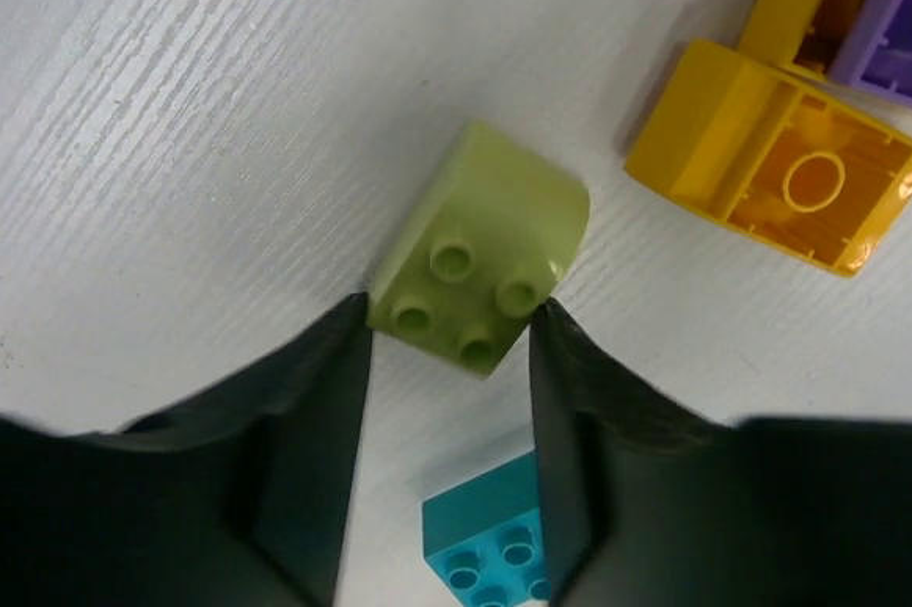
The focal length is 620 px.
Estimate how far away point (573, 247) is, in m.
0.125
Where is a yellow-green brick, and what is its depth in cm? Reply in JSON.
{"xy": [492, 237], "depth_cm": 12.1}
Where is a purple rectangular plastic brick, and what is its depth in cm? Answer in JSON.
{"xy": [909, 50], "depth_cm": 9.8}
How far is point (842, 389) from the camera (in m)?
0.175
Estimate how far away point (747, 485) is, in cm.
3.3
